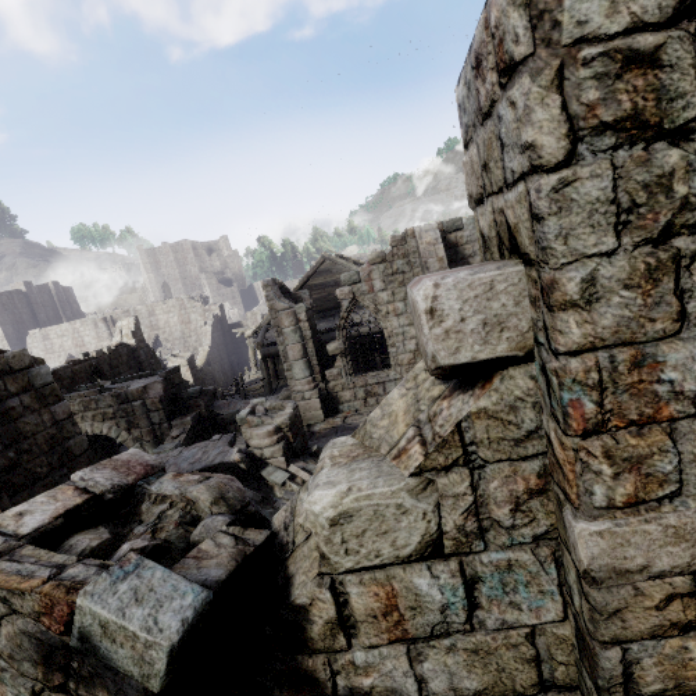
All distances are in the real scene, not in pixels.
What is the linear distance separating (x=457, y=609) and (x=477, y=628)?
0.53 ft

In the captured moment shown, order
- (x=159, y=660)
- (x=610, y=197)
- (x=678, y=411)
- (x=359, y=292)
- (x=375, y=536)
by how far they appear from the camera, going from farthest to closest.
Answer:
(x=359, y=292) > (x=375, y=536) > (x=159, y=660) > (x=678, y=411) > (x=610, y=197)

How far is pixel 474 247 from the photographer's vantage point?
1550 centimetres

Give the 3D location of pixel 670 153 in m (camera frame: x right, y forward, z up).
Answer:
(1.06, 1.45, 0.64)

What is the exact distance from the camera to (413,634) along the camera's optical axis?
2.28 metres

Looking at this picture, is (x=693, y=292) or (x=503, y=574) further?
(x=503, y=574)

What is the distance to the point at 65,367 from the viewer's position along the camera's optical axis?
20.3 metres

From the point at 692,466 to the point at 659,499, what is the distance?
0.59 ft

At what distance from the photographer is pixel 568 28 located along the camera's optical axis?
142 centimetres

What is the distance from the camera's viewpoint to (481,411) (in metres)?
2.02

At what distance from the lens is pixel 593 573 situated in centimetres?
173

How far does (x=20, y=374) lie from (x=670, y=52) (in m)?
12.1

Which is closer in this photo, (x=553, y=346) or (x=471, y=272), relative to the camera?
(x=553, y=346)

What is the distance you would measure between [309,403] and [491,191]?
14559 millimetres

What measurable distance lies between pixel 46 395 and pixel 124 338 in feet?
56.1

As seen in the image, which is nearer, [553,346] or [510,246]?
[553,346]

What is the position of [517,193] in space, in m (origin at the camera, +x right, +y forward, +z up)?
(0.67, 1.76, 0.60)

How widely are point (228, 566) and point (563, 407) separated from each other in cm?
184

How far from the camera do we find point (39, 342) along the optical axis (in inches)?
1660

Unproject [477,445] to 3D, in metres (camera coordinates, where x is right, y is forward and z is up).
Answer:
(0.62, 2.05, -0.47)

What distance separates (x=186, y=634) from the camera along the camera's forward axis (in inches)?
73.9

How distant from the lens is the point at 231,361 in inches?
1634

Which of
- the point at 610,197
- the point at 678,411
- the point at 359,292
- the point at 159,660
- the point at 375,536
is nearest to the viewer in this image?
the point at 610,197
